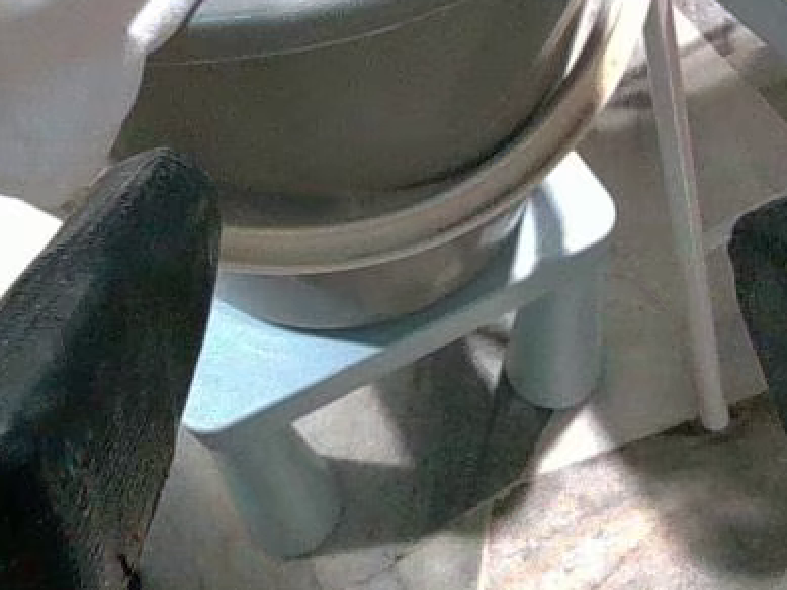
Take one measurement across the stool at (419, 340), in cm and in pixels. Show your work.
True size: about 26.8 cm
Opposite edges: (215, 453), (607, 237)
Size in the image = sqrt((607 - 215)^2 + (453 - 237)^2) = 448 px
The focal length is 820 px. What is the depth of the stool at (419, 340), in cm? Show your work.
Depth = focal length * true size / size in the image = 820 * 26.8 / 448 = 49.1 cm
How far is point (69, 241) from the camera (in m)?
0.08
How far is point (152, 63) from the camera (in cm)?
20.1
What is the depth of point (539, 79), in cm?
31.2
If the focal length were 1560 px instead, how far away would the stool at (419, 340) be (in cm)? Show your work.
Depth = focal length * true size / size in the image = 1560 * 26.8 / 448 = 93.3 cm
